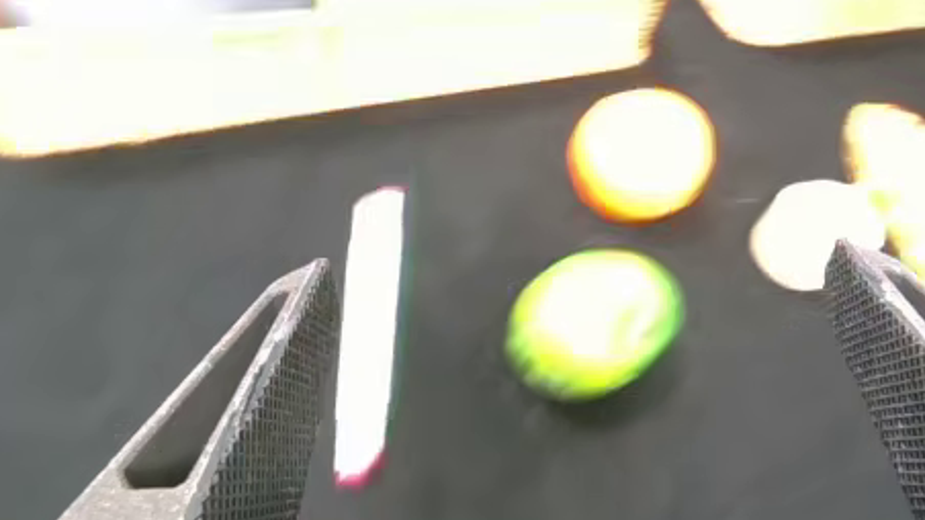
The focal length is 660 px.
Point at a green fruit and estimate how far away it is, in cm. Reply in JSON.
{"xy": [594, 324], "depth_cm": 28.7}
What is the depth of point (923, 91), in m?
0.524
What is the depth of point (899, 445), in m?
0.102
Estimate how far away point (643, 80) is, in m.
0.458
